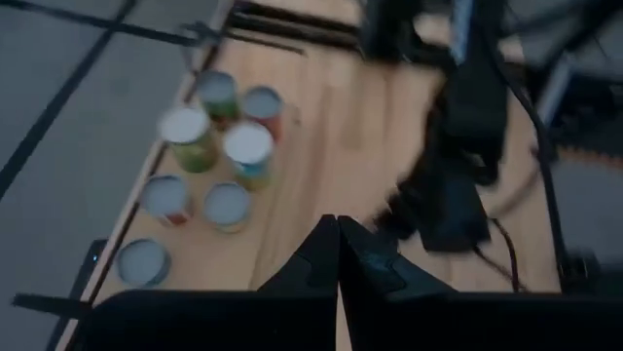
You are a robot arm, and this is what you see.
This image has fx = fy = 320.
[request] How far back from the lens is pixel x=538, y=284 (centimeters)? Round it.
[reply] I'd say 55 centimeters.
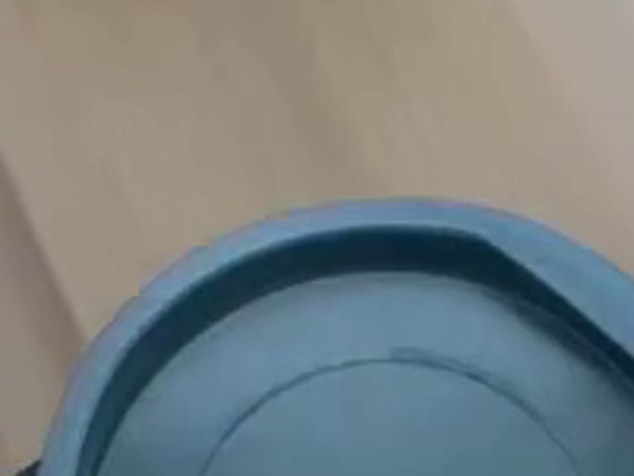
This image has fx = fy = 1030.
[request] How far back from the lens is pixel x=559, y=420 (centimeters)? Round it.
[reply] I'd say 9 centimeters.
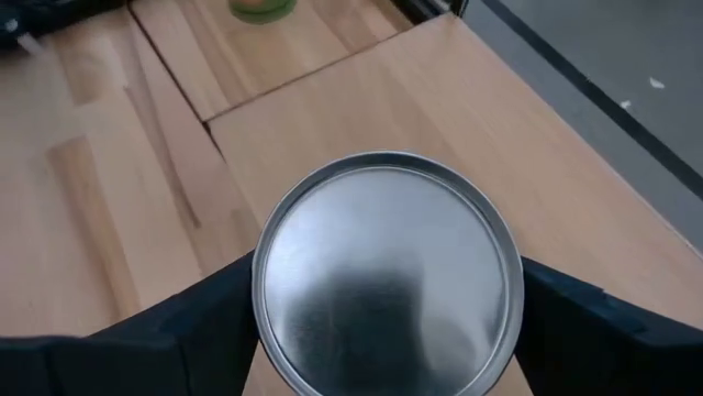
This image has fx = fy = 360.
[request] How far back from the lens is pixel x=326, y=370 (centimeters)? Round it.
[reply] I'd say 8 centimeters.
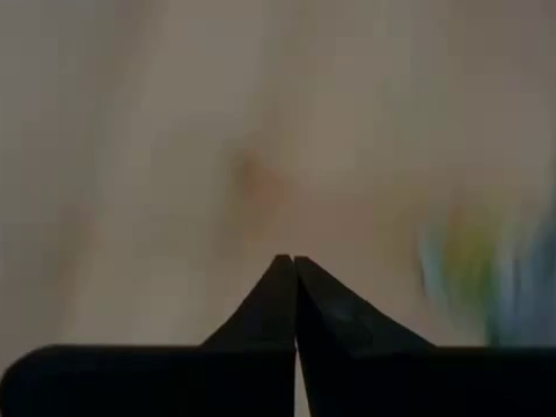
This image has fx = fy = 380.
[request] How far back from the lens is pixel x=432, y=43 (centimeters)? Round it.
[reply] I'd say 17 centimeters.
